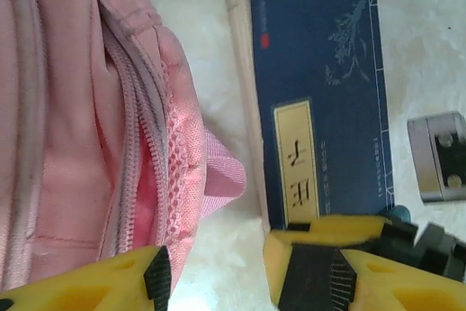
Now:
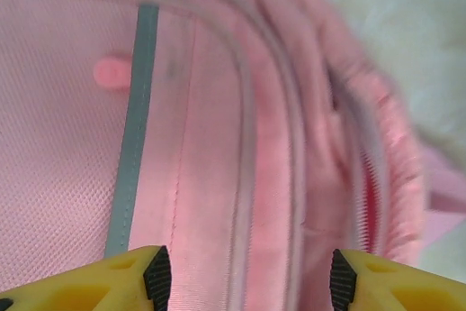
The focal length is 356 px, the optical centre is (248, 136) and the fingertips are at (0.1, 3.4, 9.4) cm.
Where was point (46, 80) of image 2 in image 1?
out of view
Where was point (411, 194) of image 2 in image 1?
[189, 186]
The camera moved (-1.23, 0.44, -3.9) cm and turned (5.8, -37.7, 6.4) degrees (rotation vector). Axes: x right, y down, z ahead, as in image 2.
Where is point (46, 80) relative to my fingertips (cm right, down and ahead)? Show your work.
In image 1: out of view, so can't triangulate
Depth by eye: about 15.6 cm
Right of the camera: about -9.0 cm
Down from the camera: about -2.5 cm
Offset = (right, down, depth) - fingertips = (-9.0, -2.5, 15.6) - (0.1, 3.4, 9.4) = (-9.1, -5.9, 6.2) cm
Between the fingers? no
